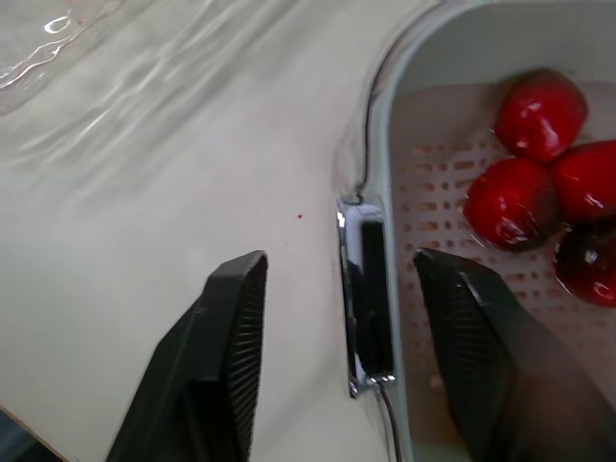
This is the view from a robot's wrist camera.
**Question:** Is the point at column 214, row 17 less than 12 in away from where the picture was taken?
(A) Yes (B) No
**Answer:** A

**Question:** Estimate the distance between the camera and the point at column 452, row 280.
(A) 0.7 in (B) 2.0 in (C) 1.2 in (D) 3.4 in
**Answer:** D

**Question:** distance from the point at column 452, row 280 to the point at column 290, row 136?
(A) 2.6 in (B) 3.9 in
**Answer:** B

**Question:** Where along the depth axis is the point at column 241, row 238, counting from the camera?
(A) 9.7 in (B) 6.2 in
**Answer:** B

